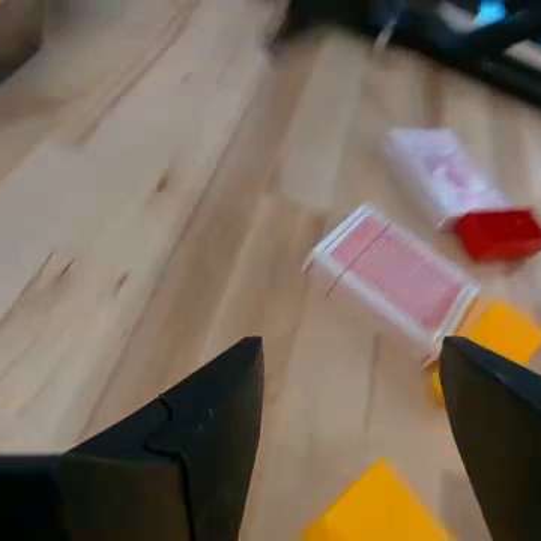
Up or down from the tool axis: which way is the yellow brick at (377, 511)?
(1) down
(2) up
(1) down
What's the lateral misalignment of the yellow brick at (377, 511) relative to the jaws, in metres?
0.013 metres to the right.
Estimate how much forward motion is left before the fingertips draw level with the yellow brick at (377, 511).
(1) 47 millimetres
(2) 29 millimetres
(1) 47 millimetres
